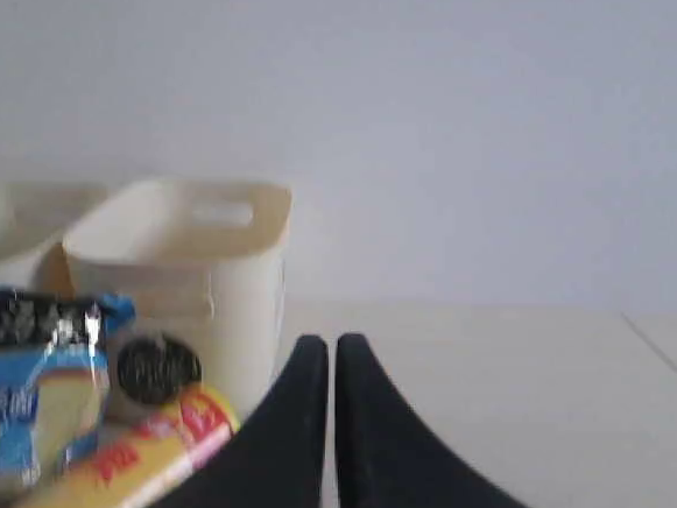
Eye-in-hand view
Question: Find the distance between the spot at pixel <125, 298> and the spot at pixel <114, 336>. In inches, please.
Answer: 1.4

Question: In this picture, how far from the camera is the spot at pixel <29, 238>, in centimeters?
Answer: 67.7

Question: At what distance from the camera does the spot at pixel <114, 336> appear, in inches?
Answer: 18.1

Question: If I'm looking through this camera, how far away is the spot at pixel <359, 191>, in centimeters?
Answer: 66.8

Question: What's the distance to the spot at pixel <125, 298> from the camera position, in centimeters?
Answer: 44.3

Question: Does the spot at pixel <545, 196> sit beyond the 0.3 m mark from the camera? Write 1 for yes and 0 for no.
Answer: 1

